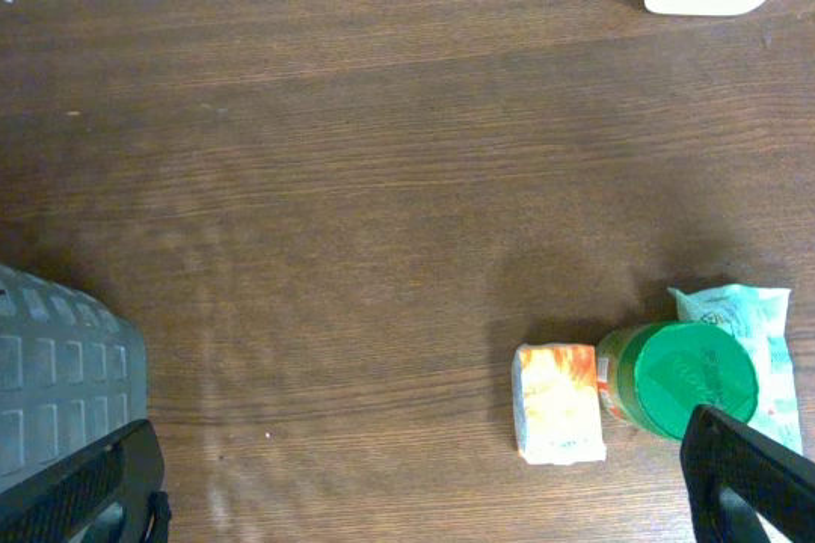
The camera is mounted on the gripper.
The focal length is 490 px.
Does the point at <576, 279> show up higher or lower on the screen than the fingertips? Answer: higher
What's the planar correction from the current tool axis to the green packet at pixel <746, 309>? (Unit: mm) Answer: 223 right, 92 down
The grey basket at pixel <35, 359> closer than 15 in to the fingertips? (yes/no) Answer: yes
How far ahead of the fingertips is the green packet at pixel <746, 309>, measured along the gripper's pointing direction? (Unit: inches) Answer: 8.2
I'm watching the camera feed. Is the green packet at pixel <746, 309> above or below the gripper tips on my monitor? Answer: above
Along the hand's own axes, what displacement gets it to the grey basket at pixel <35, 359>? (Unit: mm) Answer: 185 left, 72 down, 125 forward
